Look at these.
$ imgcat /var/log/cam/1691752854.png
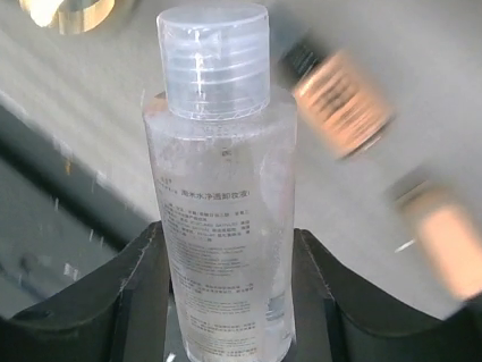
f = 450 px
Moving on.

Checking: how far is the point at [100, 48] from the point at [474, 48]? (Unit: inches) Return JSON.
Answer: {"estimate_in": 9.0}
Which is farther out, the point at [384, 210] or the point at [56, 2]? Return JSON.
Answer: {"estimate": "point at [384, 210]"}
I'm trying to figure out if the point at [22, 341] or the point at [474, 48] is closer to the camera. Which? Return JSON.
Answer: {"estimate": "point at [22, 341]"}
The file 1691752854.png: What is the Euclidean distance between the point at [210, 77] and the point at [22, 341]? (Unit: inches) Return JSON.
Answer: {"estimate_in": 2.8}
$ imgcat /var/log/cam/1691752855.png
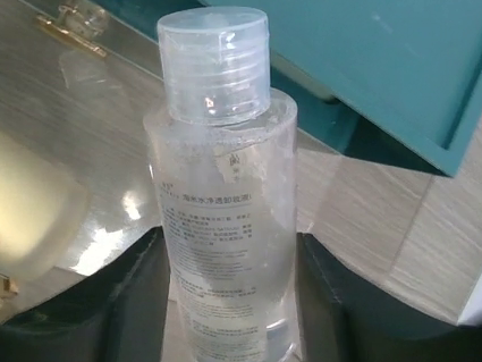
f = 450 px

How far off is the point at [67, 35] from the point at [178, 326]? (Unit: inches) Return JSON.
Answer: {"estimate_in": 8.6}
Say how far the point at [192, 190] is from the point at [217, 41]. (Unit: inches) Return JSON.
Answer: {"estimate_in": 1.4}
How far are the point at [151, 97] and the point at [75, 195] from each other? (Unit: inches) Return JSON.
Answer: {"estimate_in": 5.5}
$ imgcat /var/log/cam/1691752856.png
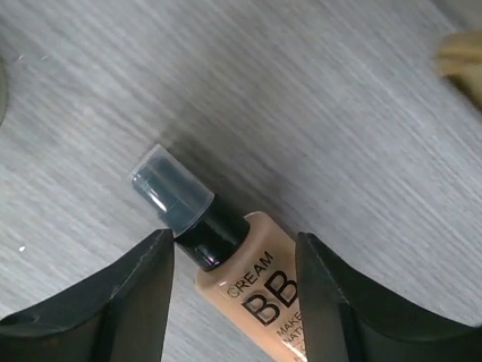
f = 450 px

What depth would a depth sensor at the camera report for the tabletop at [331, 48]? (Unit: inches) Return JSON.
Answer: {"estimate_in": 6.2}
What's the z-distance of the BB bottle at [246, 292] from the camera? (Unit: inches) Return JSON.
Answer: {"estimate_in": 5.6}
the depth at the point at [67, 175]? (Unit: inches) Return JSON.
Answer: {"estimate_in": 6.6}
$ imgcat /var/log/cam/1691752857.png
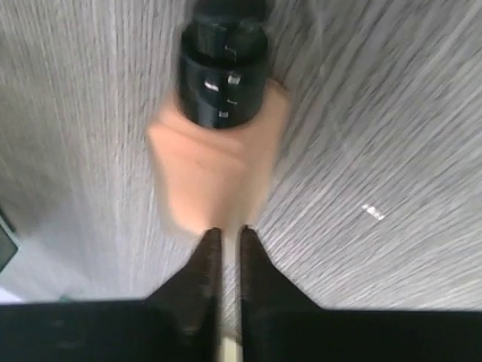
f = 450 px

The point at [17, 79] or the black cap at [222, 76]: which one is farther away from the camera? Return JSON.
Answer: {"estimate": "point at [17, 79]"}
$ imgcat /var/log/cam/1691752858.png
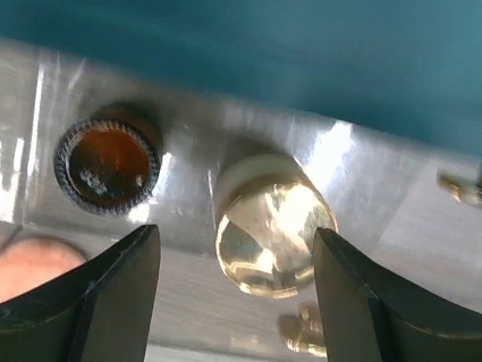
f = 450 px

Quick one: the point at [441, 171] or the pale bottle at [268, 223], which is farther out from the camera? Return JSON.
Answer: {"estimate": "point at [441, 171]"}
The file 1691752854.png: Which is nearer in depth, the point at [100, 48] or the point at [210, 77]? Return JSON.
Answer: {"estimate": "point at [210, 77]"}
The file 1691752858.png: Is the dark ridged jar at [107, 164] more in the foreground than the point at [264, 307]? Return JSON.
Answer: {"estimate": true}
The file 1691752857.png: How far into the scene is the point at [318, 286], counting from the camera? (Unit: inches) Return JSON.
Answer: {"estimate_in": 8.9}
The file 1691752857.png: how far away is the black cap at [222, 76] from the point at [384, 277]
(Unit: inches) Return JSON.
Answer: {"estimate_in": 4.9}
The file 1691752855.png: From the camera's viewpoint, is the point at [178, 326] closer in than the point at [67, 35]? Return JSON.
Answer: {"estimate": false}
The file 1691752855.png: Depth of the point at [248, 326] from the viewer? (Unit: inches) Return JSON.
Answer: {"estimate_in": 5.3}
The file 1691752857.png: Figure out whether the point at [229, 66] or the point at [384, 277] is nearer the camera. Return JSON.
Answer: {"estimate": "point at [229, 66]"}
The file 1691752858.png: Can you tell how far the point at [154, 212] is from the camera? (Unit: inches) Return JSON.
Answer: {"estimate_in": 9.6}
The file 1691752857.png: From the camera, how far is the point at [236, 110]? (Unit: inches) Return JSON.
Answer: {"estimate_in": 4.6}
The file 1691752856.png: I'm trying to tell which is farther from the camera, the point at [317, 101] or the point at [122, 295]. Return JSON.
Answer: {"estimate": "point at [317, 101]"}
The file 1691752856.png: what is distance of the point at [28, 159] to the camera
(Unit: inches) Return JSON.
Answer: {"estimate_in": 6.5}
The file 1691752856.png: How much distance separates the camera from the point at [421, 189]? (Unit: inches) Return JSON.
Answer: {"estimate_in": 6.8}
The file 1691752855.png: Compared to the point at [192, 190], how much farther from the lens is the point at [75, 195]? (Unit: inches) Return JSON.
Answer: {"estimate_in": 2.2}
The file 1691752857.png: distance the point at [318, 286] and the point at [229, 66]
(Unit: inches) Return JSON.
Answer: {"estimate_in": 5.9}
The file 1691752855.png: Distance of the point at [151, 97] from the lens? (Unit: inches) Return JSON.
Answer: {"estimate_in": 11.7}
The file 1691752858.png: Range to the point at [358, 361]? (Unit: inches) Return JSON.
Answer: {"estimate_in": 3.5}
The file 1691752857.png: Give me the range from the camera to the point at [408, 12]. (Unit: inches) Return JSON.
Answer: {"estimate_in": 3.8}
